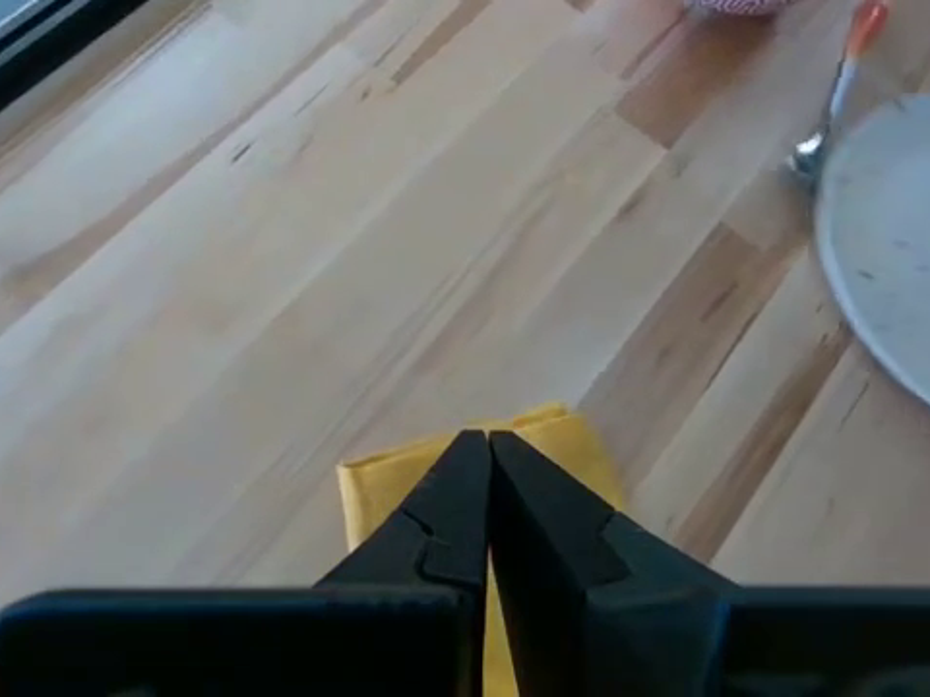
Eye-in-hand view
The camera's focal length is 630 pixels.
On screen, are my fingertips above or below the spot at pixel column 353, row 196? below
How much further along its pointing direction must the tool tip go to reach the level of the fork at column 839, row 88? ~11.8 inches
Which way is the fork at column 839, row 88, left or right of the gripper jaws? right
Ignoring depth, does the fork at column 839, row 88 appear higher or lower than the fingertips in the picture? higher
